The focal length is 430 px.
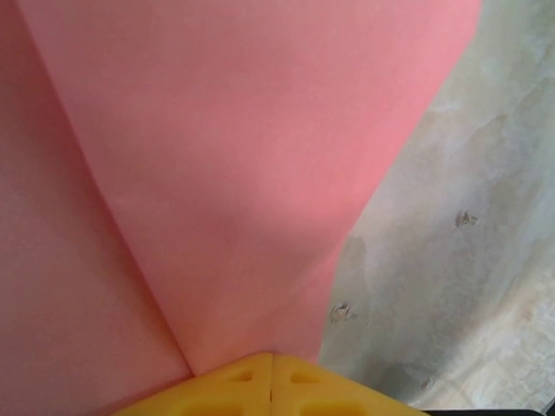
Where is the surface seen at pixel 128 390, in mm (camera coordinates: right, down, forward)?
(-25, 31, 71)

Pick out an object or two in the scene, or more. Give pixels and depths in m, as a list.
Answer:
- paper (198,150): 0.062 m

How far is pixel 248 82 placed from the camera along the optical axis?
63 millimetres

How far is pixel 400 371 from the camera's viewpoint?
0.14 m

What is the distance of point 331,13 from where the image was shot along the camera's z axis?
6.9 cm

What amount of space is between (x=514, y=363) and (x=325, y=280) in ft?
0.67

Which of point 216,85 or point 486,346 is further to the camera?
point 486,346

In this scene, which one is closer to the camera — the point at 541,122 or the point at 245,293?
the point at 245,293

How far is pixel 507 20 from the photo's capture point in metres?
0.10

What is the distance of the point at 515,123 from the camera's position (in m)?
0.13

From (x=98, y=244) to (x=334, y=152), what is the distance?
4.4 cm

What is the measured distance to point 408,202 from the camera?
0.11 m

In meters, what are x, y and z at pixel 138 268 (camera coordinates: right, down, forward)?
(-0.021, 0.009, 0.064)

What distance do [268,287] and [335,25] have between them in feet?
0.16

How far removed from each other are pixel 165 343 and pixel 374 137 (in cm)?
5.6

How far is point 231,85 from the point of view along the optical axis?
2.42 inches

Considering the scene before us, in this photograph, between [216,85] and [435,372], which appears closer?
[216,85]

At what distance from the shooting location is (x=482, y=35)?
10.1cm
